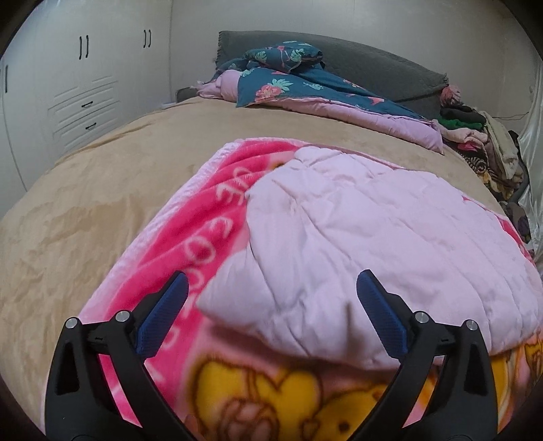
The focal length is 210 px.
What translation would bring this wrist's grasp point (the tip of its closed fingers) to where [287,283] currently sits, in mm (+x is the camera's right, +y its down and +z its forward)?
(11, 10, 2)

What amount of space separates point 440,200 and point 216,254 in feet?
0.991

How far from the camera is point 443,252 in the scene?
0.463ft

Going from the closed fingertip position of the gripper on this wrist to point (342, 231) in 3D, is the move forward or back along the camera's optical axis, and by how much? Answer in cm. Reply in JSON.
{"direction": "forward", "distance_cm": 3.9}

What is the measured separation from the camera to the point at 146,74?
1580mm

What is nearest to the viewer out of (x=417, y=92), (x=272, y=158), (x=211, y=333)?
(x=211, y=333)

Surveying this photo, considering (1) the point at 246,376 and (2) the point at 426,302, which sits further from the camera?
(1) the point at 246,376

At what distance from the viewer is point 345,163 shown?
0.275 meters

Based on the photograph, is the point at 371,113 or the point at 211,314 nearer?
the point at 211,314

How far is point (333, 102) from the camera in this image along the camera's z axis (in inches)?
36.29

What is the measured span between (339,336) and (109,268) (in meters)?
0.293

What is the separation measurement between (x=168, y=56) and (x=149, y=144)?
222.5 centimetres

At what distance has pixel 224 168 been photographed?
39.7 centimetres

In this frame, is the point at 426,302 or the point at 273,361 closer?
the point at 426,302

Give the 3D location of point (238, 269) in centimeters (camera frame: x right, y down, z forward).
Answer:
(-2.3, 3.7, 14.1)

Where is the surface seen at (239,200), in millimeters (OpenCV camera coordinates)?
(-52, -25, 335)

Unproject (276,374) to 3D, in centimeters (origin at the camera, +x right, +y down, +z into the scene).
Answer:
(0.5, 14.5, 15.1)

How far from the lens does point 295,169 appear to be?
0.850 feet

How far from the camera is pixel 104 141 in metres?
0.604

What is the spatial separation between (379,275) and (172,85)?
2803 millimetres

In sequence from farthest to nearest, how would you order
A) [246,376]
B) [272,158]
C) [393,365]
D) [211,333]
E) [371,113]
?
[371,113]
[272,158]
[211,333]
[246,376]
[393,365]

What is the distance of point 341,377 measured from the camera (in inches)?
5.84

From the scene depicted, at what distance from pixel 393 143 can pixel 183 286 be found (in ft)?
3.303

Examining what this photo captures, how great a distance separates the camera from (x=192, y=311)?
185 mm

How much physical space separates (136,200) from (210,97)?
3.936 feet

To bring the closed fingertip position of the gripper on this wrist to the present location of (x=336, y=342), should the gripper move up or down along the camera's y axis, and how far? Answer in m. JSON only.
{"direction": "down", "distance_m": 0.050}

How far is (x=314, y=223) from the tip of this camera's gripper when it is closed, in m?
0.068
